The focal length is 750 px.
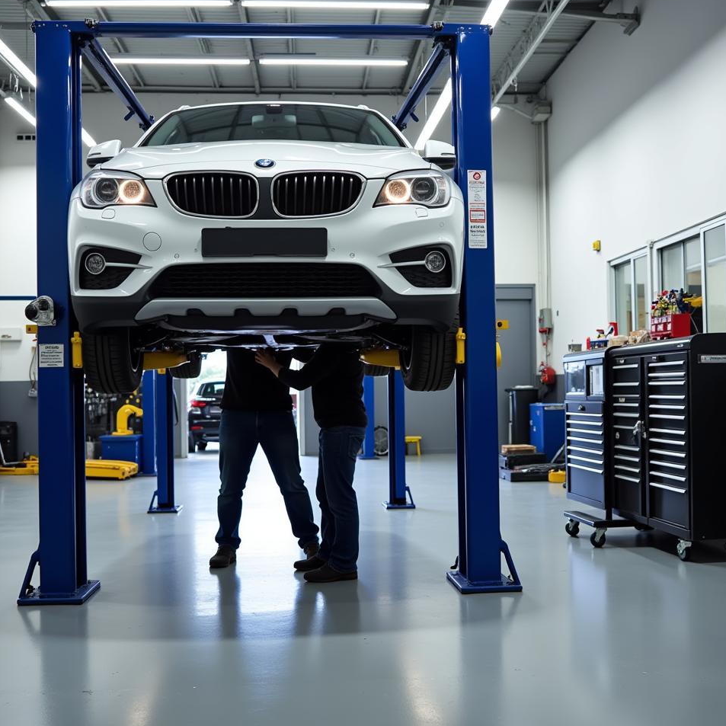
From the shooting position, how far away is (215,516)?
5.79 m

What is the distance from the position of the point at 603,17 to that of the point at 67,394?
7977mm

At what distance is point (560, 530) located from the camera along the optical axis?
513cm

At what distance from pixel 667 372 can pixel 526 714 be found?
2.64m

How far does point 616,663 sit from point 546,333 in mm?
9633

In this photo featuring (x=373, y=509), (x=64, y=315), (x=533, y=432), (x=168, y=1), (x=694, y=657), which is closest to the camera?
(x=694, y=657)

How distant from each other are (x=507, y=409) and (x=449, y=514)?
6.44 metres

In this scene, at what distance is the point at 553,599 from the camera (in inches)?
131

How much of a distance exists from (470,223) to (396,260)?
868 mm

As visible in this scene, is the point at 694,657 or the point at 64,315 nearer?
the point at 694,657

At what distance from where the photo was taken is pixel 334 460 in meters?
3.55

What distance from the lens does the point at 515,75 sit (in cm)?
997

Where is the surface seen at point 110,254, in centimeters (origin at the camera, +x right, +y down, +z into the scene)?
(-92, -39, 270)

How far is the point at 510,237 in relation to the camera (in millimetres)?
12075

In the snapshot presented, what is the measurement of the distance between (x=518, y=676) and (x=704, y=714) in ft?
1.79

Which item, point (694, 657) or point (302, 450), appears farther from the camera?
point (302, 450)

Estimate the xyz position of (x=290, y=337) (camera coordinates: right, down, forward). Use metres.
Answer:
(-0.32, -0.11, 3.30)

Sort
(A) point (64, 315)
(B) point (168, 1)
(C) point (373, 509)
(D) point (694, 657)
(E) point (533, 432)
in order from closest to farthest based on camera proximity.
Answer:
(D) point (694, 657)
(A) point (64, 315)
(C) point (373, 509)
(B) point (168, 1)
(E) point (533, 432)

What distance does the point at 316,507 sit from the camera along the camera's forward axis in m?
6.28

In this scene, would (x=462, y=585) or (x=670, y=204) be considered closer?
(x=462, y=585)

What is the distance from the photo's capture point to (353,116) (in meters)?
3.67

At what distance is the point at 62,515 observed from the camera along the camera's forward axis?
3.31 m

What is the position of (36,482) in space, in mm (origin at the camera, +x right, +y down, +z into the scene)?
(-3606, 1319, 8248)
